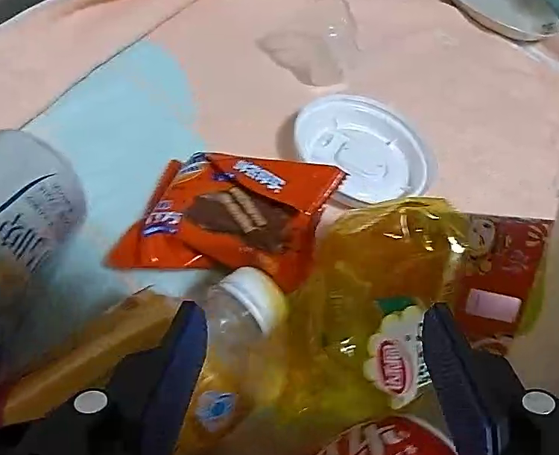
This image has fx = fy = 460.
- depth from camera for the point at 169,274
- 0.227 meters
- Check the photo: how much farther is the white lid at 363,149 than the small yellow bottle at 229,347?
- 0.142 meters
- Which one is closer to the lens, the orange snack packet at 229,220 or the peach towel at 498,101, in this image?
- the orange snack packet
